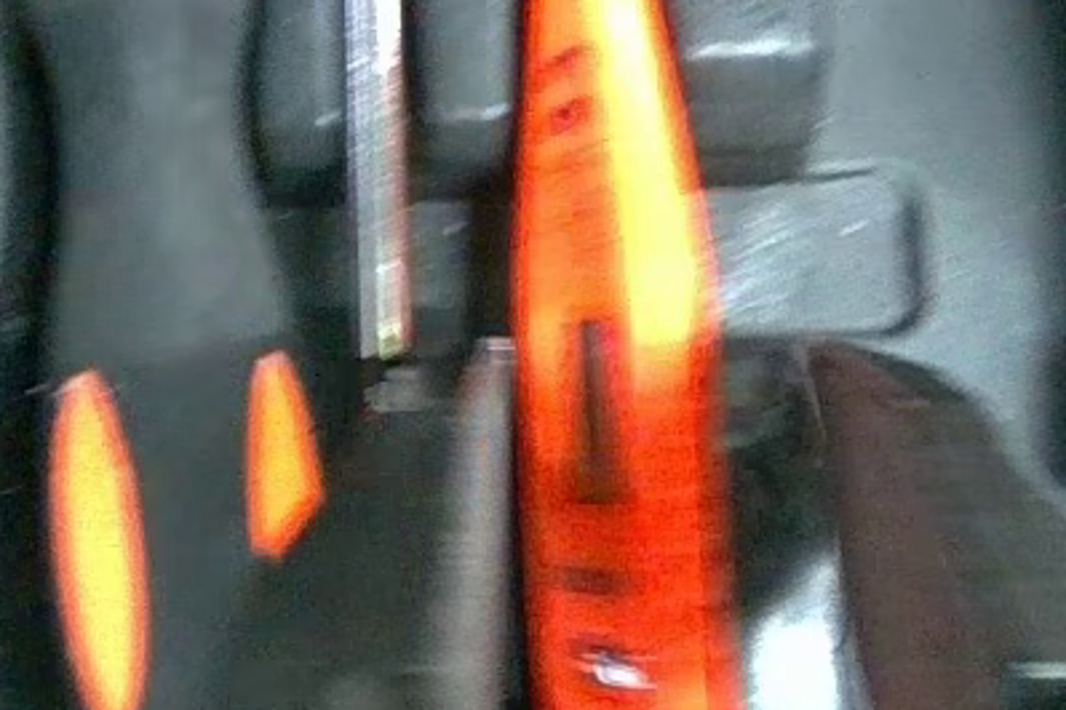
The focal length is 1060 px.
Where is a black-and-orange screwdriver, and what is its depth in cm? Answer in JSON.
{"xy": [183, 436], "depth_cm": 10.9}
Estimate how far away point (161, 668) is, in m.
0.107
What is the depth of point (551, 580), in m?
0.111
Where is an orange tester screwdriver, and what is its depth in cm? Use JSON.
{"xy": [615, 305], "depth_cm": 10.7}
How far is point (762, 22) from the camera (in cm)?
10.6
